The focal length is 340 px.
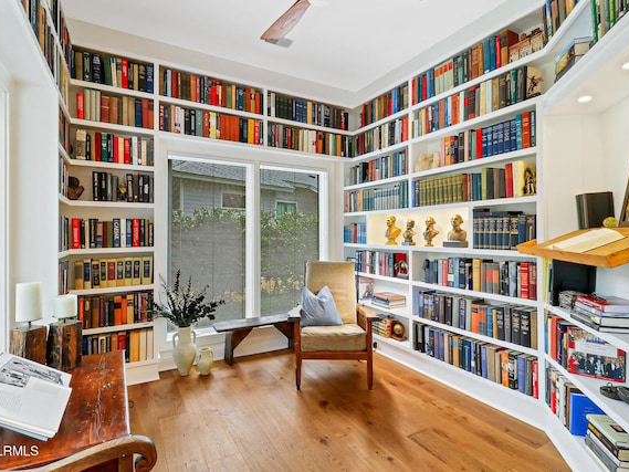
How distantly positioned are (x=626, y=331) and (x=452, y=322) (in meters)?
1.35

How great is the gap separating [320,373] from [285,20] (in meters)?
2.71

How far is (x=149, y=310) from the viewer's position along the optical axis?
2838 mm

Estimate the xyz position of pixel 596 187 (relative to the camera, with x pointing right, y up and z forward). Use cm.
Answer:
(170, 29, 210)

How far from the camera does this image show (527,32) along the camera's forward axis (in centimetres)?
253

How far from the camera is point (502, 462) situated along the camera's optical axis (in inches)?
73.6

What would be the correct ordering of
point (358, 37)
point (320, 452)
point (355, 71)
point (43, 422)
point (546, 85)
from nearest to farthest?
point (43, 422), point (320, 452), point (546, 85), point (358, 37), point (355, 71)

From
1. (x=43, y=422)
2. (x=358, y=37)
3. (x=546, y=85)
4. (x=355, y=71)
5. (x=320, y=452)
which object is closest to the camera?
(x=43, y=422)

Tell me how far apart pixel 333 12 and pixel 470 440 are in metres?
3.08

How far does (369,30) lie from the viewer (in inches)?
112

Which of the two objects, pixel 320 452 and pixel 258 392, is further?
pixel 258 392

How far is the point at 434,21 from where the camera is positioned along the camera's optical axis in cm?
274

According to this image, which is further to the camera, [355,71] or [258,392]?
[355,71]

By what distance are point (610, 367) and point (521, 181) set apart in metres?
1.21

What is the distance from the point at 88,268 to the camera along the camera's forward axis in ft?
8.62

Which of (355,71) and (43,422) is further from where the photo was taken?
(355,71)

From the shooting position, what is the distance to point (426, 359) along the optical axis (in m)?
3.04

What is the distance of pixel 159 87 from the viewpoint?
9.69 feet

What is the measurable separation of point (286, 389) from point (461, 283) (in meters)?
1.64

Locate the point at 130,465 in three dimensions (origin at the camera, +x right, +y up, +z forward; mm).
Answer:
(-479, -599, 871)

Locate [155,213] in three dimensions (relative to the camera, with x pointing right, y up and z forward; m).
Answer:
(-1.39, 0.19, 2.92)

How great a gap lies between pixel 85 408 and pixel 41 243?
1.22m

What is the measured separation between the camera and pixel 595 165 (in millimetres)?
2111
